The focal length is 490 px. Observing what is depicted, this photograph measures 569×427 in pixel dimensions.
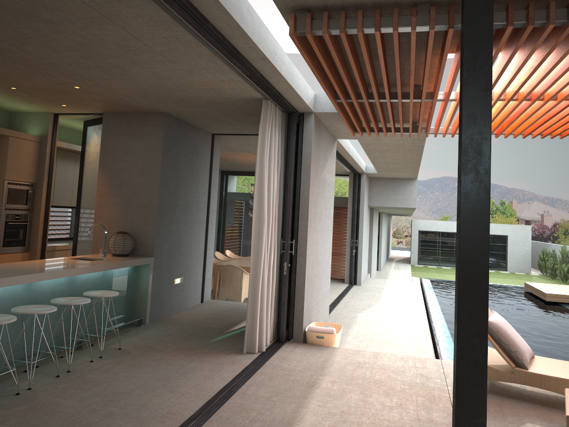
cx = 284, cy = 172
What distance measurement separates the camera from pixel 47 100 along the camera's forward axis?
6.63 m

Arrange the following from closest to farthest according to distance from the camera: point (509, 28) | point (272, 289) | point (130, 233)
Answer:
point (509, 28) < point (272, 289) < point (130, 233)

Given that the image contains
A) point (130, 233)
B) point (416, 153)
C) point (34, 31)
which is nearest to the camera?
point (34, 31)

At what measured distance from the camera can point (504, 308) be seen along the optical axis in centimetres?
1155

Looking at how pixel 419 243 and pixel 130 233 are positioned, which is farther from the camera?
pixel 419 243

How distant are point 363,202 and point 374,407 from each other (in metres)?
10.3

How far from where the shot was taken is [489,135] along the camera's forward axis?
2125 millimetres

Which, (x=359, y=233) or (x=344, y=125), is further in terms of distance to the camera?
(x=359, y=233)

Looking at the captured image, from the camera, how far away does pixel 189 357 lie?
17.3ft

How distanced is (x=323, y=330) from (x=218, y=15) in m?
4.24

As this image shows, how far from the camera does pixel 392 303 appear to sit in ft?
37.2

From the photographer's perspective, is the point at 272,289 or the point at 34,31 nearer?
the point at 34,31

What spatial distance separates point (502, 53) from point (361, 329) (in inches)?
238

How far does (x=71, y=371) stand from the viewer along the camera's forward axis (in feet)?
15.3

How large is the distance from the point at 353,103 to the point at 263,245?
1.99 meters

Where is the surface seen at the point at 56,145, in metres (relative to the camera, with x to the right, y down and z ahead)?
(-3.54, -0.42, 7.63)

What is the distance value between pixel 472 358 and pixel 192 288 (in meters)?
6.56

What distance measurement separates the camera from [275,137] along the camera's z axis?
610 centimetres

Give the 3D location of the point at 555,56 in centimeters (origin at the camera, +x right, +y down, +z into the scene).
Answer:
(194, -83, 351)

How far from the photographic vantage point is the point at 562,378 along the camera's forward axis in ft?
14.4

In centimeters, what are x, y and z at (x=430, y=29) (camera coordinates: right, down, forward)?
(90, -87, 302)

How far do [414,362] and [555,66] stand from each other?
3614mm

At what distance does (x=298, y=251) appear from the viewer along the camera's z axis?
6.34 m
